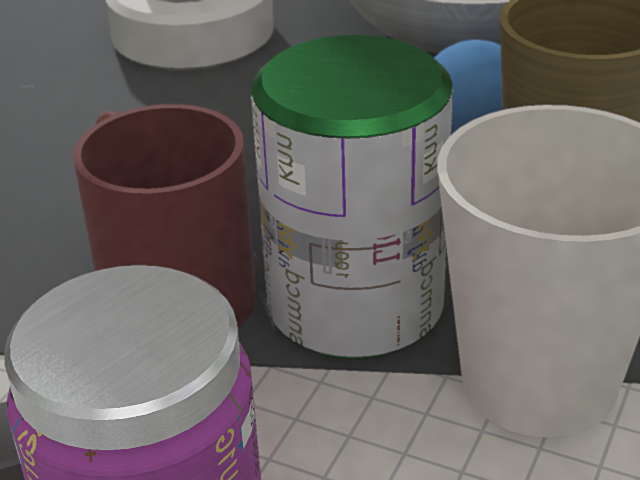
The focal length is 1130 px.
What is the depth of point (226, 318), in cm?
31.6
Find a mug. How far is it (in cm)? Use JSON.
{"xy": [173, 216], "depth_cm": 42.0}
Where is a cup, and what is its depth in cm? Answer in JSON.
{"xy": [540, 288], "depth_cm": 36.1}
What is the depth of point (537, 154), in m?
0.419
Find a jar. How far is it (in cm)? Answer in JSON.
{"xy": [131, 381], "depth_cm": 29.6}
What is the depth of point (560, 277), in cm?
35.6
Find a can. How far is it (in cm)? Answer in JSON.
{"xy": [352, 192], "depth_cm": 39.9}
